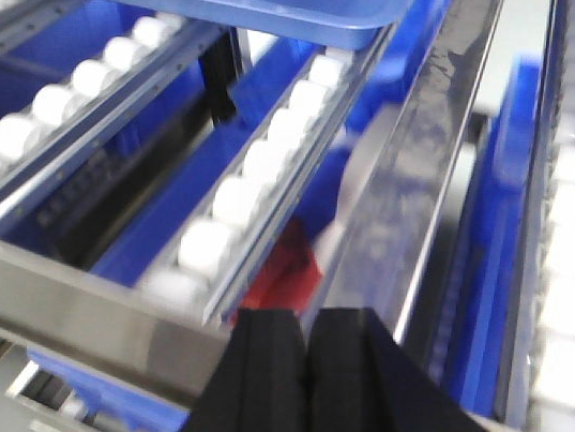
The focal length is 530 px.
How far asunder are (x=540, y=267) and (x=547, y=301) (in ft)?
0.08

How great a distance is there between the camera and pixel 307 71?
39.4 cm

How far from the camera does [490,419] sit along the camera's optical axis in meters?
0.26

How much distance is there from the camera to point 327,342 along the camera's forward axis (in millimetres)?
103

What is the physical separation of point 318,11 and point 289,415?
34.2 centimetres

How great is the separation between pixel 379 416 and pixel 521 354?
183 mm

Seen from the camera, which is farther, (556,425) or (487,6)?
(487,6)

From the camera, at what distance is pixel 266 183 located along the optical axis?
0.30 m

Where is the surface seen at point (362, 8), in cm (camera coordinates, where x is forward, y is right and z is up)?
(38.7, 5.5, 15.3)

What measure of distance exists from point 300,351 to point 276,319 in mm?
11

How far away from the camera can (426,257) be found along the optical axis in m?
0.25

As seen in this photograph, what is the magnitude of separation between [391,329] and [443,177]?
89mm

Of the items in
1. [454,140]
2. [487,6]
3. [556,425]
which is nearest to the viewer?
[556,425]

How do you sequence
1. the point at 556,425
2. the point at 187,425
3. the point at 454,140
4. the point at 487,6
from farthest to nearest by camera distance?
the point at 487,6, the point at 454,140, the point at 556,425, the point at 187,425

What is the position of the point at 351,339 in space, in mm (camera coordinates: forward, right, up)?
(103, 12, -24)

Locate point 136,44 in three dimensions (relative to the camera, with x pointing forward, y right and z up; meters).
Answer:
(0.399, -0.113, 0.129)

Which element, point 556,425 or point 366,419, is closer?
point 366,419

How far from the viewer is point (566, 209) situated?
0.29 meters

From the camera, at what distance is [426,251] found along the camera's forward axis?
0.25 meters

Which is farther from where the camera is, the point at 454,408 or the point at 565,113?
the point at 565,113

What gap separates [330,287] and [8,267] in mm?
141

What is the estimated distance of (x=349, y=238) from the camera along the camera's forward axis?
0.25m

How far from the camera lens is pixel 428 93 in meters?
0.32
